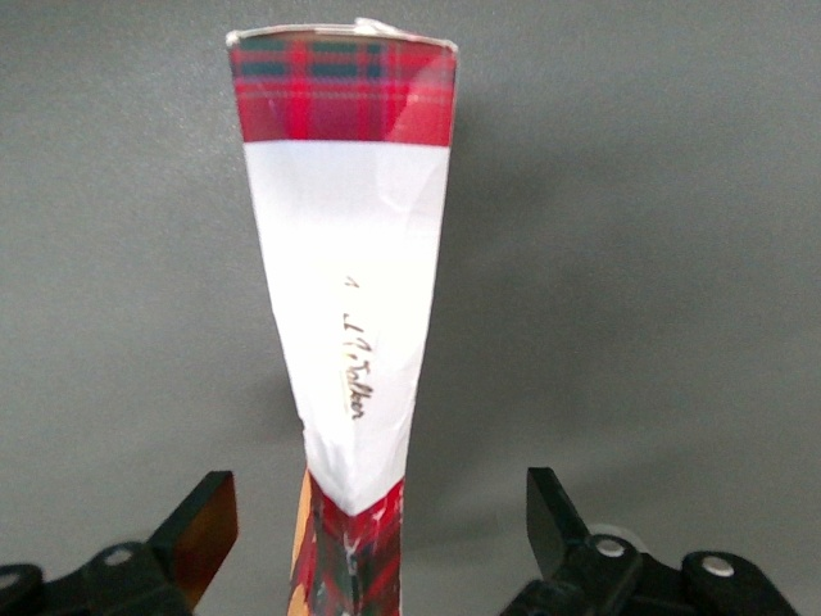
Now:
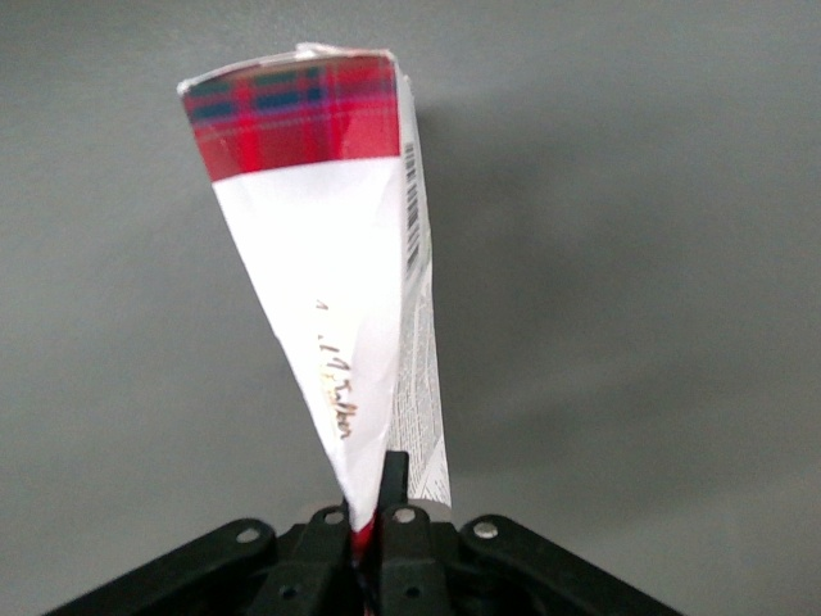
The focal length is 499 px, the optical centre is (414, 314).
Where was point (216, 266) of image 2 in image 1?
[196, 341]
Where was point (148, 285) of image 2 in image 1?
[111, 364]
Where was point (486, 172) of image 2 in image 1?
[542, 225]
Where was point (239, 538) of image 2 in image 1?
on the gripper
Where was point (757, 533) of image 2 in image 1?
out of view
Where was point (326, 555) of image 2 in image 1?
on the gripper
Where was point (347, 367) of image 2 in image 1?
moved
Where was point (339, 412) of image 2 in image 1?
moved
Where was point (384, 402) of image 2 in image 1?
moved
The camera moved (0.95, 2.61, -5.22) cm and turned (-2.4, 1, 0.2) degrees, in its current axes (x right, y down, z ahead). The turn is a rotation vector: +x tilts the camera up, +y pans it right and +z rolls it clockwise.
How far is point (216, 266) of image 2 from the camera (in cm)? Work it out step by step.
Same point in image 1: (196, 341)
Lens distortion: small
With the camera's turn undone = (196, 341) rotated by (2.4, -1, -0.2) degrees = (186, 321)
Shift in y = 321 − 266 = 55 px
Pixels from centre = 321 − 314 = 7 px
Depth = (focal length × move down − pixels from centre × move ahead) / shift = (499 × 2.61 − 7 × (-5.22)) / 55 = (1302.39 − (-36.54)) / 55 = 1338.93 / 55 = 24.3 cm
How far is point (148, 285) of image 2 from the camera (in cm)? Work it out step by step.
Same point in image 1: (111, 364)
Lens distortion: small
With the camera's turn undone = (111, 364) rotated by (2.4, -1, -0.2) degrees = (100, 344)
Shift in y = 344 − 285 = 59 px
Pixels from centre = 344 − 314 = 30 px
Depth = (focal length × move down − pixels from centre × move ahead) / shift = (499 × 2.61 − 30 × (-5.22)) / 59 = (1302.39 − (-156.6)) / 59 = 1458.99 / 59 = 24.7 cm
